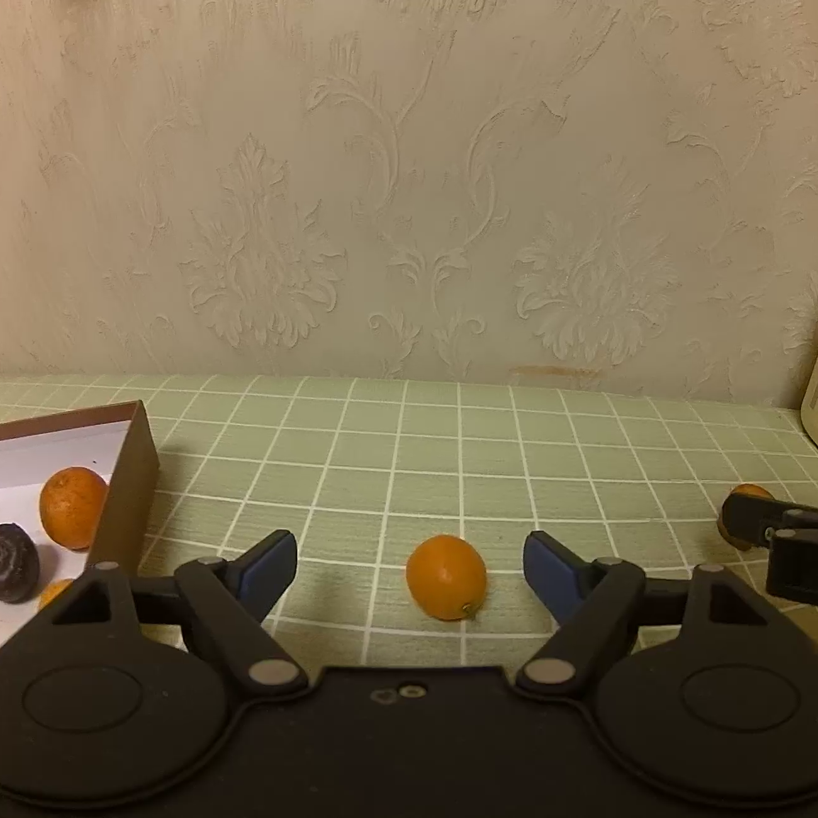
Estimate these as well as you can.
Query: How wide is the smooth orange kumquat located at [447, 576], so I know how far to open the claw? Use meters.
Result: about 0.032 m
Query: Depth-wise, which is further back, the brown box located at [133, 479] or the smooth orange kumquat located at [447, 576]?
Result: the brown box
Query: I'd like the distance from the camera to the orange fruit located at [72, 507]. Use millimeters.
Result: about 177 mm
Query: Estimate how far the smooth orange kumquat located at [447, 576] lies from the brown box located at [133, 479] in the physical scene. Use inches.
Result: about 6.3 in
